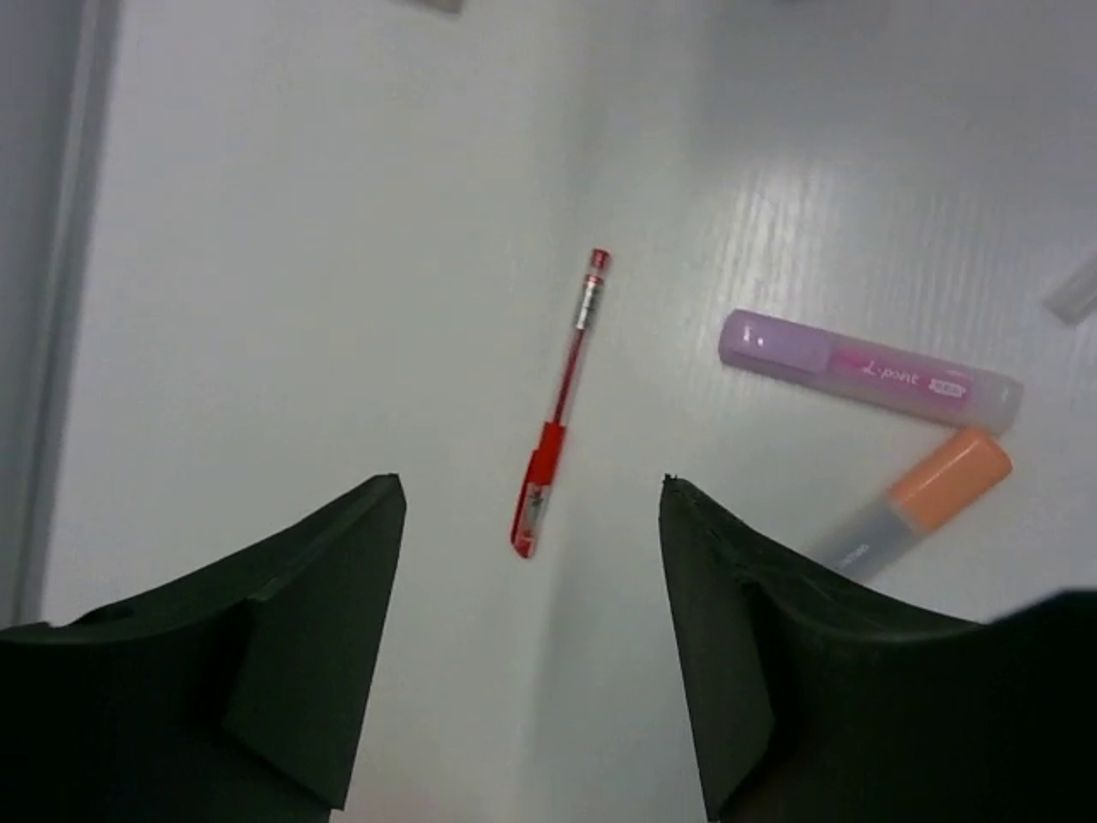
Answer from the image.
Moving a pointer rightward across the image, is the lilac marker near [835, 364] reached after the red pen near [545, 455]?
Yes.
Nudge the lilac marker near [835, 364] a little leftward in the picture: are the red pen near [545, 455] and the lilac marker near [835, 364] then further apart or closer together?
Closer together.
